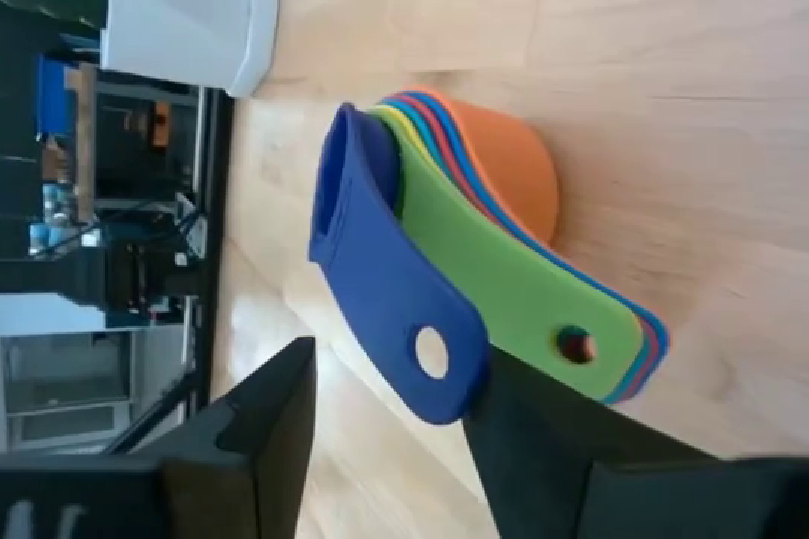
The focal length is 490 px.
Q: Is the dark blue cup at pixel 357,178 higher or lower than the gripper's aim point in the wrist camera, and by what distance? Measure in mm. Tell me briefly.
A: Estimate: 35 mm up.
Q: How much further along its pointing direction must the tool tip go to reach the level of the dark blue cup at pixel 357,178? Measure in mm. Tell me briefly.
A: 30 mm forward.
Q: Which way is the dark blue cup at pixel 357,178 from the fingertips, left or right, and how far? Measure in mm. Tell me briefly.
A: About 5 mm to the left, I think.
